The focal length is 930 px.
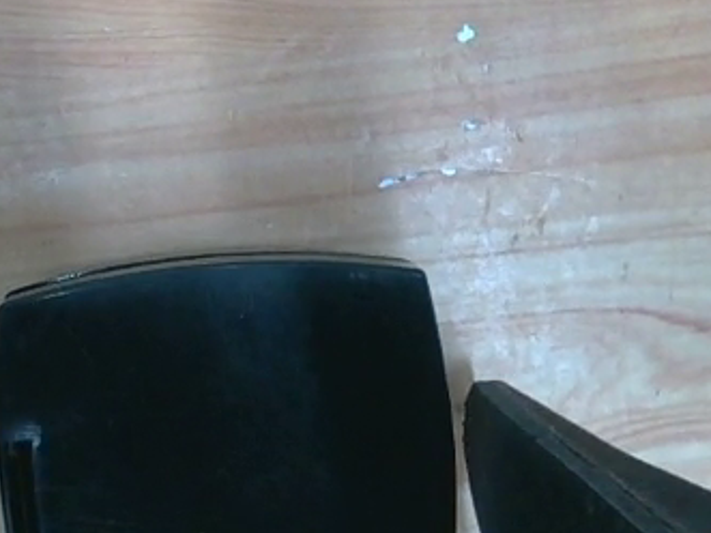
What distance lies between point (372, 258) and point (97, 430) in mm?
48

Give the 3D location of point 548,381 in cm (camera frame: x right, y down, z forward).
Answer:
(3.1, 1.9, 16.0)

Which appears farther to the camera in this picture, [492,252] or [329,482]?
[492,252]

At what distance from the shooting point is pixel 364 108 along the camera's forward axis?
0.490ft

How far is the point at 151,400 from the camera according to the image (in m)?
0.128

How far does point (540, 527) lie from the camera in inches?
4.69

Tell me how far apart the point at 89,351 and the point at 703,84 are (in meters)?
0.106

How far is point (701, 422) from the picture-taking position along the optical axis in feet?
0.542

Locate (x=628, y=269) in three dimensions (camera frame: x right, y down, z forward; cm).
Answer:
(4.4, 0.1, 16.0)

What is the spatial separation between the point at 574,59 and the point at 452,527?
0.248ft

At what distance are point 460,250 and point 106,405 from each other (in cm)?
6.3

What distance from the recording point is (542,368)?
0.160m

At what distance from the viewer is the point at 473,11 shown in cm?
15.1

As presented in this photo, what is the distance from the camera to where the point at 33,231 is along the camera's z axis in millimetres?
143

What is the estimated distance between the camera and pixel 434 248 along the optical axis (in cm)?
15.4

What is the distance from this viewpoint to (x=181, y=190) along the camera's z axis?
0.146 metres

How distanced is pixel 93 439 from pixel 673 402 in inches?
3.81

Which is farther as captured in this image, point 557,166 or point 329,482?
point 557,166

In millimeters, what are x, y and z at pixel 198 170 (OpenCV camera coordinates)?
(-25, -15, 146)

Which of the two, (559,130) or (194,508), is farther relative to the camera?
(559,130)

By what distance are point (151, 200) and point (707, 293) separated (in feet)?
0.305
